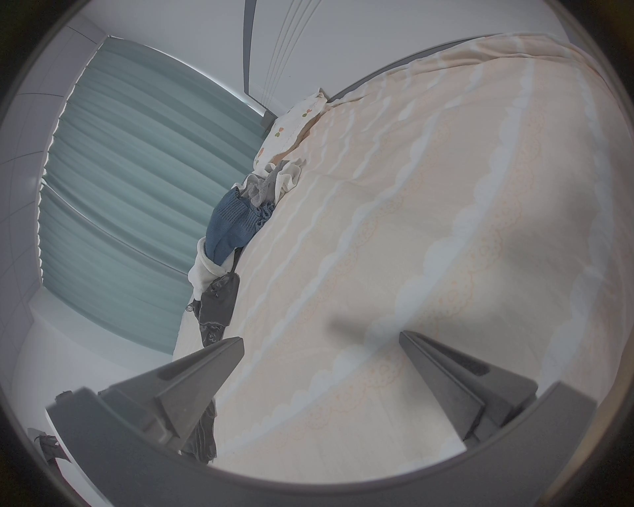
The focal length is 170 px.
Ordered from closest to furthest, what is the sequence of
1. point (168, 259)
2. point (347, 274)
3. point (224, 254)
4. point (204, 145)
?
point (347, 274) < point (224, 254) < point (204, 145) < point (168, 259)

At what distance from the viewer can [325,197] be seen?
0.221m

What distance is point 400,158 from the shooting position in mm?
146

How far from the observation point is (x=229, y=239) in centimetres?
40.6

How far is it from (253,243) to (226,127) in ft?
4.724

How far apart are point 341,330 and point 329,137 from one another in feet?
1.276

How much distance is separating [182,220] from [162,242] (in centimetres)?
31.7

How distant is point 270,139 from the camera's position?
1.929ft

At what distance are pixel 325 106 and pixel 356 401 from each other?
751mm

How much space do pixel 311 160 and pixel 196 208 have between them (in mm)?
1481

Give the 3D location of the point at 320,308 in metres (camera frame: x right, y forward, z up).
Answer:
(0.003, 0.141, -0.046)

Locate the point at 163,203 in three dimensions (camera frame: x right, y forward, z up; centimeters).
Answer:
(-137.6, 118.6, 45.3)

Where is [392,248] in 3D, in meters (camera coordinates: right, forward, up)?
(0.053, 0.114, 0.004)

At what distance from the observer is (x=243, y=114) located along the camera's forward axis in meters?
1.153

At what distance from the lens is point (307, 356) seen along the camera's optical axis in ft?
0.410

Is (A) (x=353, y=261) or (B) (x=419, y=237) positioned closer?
(B) (x=419, y=237)

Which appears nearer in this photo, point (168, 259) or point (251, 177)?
point (251, 177)

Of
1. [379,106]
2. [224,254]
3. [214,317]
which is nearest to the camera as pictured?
[379,106]

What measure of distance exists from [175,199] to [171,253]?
555 millimetres

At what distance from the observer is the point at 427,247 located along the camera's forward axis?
0.307ft

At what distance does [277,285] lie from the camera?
0.709 feet

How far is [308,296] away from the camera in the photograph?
0.159 metres
